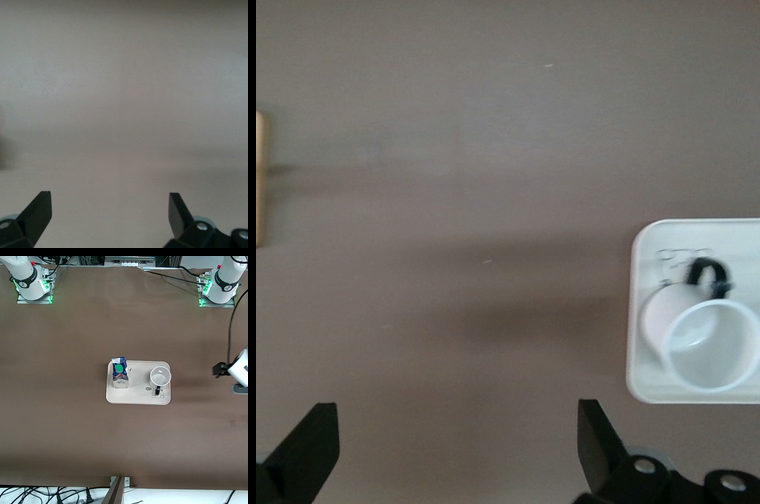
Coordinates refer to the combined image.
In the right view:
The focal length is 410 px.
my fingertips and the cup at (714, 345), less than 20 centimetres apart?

No

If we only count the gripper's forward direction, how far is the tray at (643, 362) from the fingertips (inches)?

Around 12.2 inches

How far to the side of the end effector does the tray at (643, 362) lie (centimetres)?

Right 19.5 centimetres

